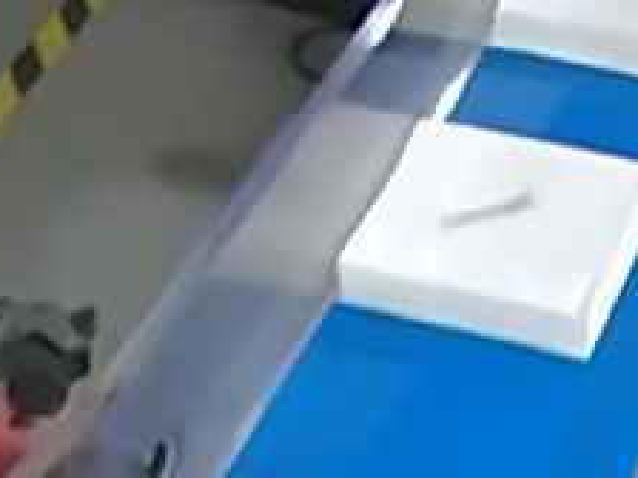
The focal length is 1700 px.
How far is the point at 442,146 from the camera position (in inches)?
31.79

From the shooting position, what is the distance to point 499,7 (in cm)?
93.8

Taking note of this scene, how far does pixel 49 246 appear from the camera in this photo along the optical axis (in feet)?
7.234

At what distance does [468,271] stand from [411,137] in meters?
0.107

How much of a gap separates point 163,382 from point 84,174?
1665mm

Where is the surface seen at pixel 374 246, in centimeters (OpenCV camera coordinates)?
(2.4, 0.3, 74.2)

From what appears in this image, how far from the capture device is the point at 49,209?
2226mm

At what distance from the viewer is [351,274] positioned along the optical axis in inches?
29.16

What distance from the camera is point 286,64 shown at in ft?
7.915

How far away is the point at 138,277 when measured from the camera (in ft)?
7.328

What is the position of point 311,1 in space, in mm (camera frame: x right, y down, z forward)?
(-10, -378, 2726)

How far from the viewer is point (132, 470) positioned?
0.603m

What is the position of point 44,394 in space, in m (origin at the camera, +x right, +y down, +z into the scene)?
(-0.095, 0.054, 0.606)

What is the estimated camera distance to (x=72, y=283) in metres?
2.201

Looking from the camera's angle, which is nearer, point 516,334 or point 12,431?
point 12,431

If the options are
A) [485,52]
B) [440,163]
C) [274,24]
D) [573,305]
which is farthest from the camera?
[274,24]

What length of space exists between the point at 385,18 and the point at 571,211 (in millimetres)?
185

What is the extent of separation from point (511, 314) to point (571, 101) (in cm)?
21.6

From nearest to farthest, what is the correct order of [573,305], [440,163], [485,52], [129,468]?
1. [129,468]
2. [573,305]
3. [440,163]
4. [485,52]

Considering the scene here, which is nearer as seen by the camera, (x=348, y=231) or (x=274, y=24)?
(x=348, y=231)

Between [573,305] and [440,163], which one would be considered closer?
[573,305]

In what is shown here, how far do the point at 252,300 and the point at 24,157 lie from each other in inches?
60.44

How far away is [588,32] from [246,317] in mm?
275
